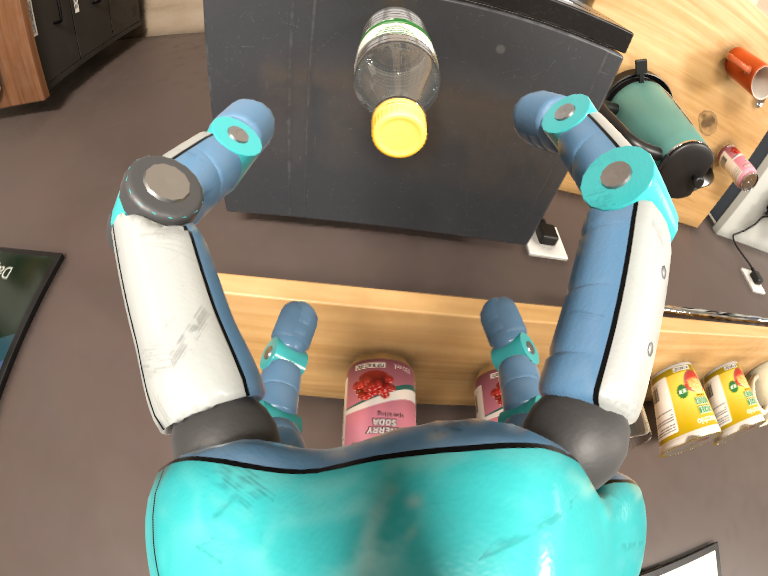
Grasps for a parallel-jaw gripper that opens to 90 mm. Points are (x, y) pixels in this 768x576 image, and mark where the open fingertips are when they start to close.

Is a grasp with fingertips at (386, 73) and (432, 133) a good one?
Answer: Yes

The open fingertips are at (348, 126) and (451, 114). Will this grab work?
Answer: Yes

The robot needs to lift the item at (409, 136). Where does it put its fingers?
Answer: [[355, 113], [440, 110]]

